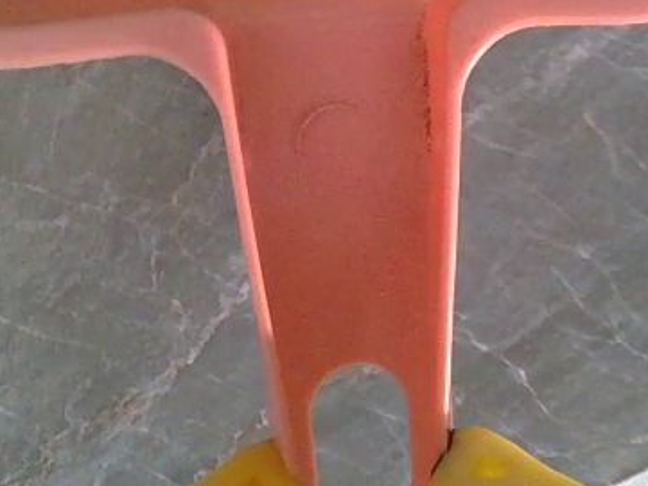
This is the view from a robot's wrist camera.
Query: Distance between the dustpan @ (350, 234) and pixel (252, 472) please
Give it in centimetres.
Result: The straight-line distance between the dustpan @ (350, 234) and pixel (252, 472) is 3.0 cm.
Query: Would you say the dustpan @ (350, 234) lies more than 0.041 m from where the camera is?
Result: yes
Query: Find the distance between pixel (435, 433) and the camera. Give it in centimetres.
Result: From the viewpoint of this photo, pixel (435, 433) is 8.8 cm away.
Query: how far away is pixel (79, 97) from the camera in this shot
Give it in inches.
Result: The distance from the camera to pixel (79, 97) is 4.7 in.
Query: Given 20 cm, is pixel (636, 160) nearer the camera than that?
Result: yes
